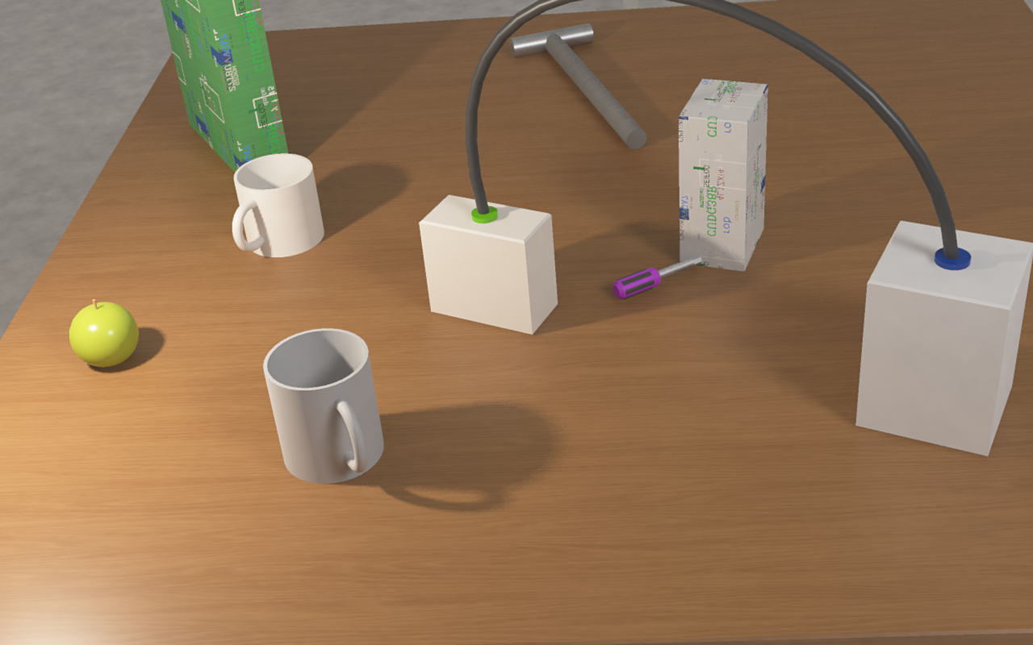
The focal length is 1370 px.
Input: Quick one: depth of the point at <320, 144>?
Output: 1.65 m
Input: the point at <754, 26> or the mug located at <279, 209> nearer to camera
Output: the point at <754, 26>
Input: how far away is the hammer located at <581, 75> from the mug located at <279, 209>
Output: 0.48 m
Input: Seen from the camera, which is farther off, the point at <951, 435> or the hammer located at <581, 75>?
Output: the hammer located at <581, 75>
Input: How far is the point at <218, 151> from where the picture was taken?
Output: 1.64 m
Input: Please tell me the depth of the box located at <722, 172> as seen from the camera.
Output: 1.29 m
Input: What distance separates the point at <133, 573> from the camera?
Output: 1.06 m
